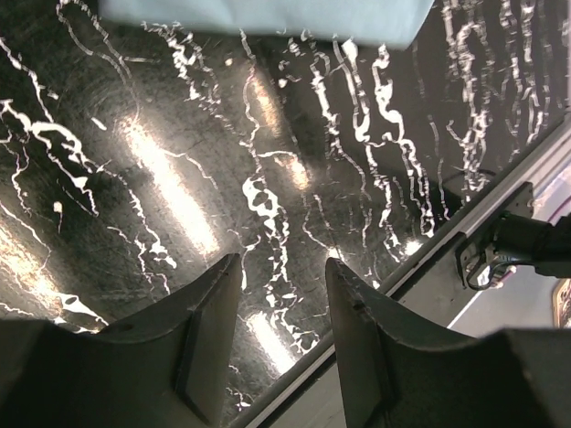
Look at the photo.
- the spot at (138, 183) observed depth: 25 centimeters
- real distance the spot at (416, 169) to the spot at (138, 183): 30 centimeters
- sensor-to-spot at (452, 148) distance: 44 centimeters
- camera range to the spot at (466, 95): 43 centimeters
- Euclidean distance the spot at (503, 165) to the spot at (466, 95): 15 centimeters
- depth at the spot at (503, 165): 52 centimeters
